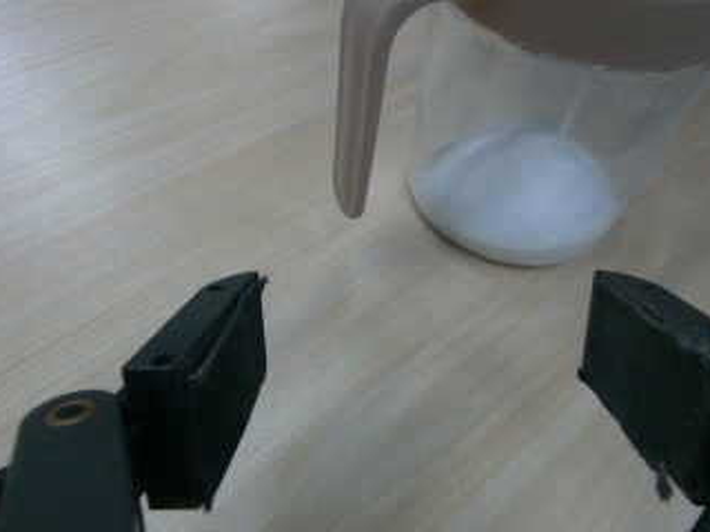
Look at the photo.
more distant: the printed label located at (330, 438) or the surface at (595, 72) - Not in view.
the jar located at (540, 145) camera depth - 4.9 inches.
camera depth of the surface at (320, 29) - 10.0 inches.
